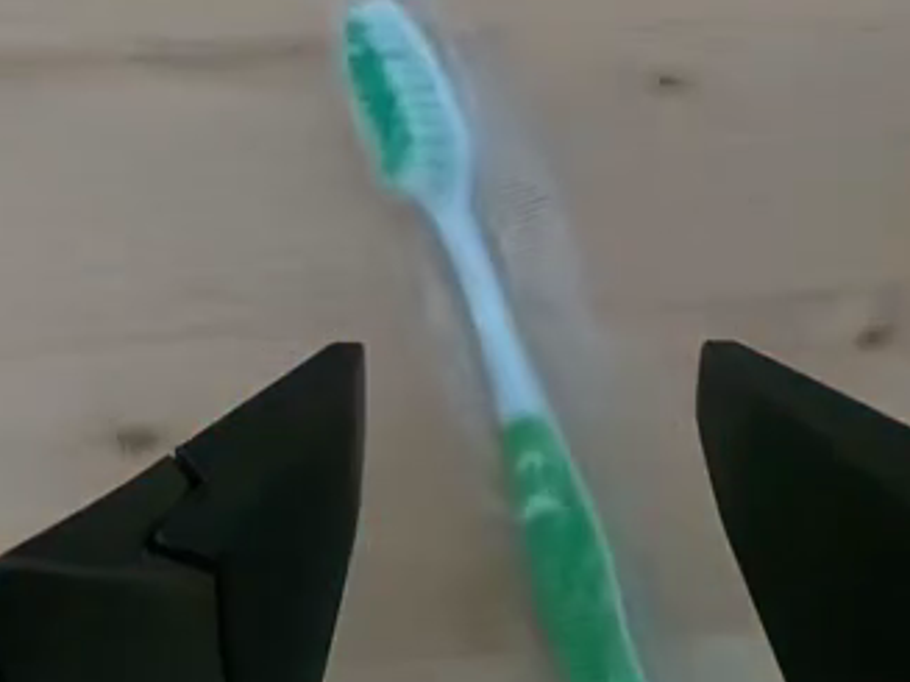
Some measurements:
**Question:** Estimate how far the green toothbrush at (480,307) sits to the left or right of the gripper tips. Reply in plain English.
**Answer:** Measured sideways from the fingers, the position of the green toothbrush at (480,307) is 0.5 centimetres to the left.

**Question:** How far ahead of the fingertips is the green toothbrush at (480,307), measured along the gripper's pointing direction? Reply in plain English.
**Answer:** Measured along the approach axis, the fingertips are short of the green toothbrush at (480,307) by 2.5 centimetres.

